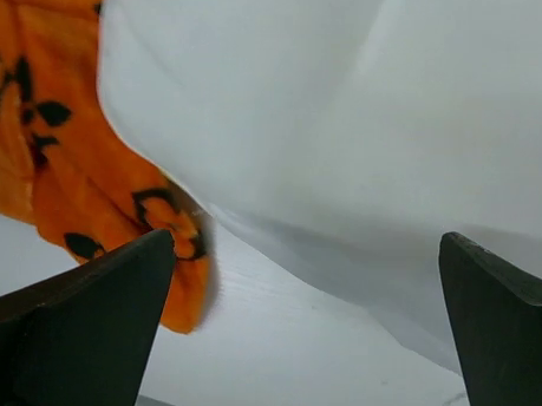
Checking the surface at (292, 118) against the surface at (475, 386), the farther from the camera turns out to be the surface at (292, 118).
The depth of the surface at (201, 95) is 18.9 cm.
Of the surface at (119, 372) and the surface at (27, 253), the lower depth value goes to the surface at (119, 372).
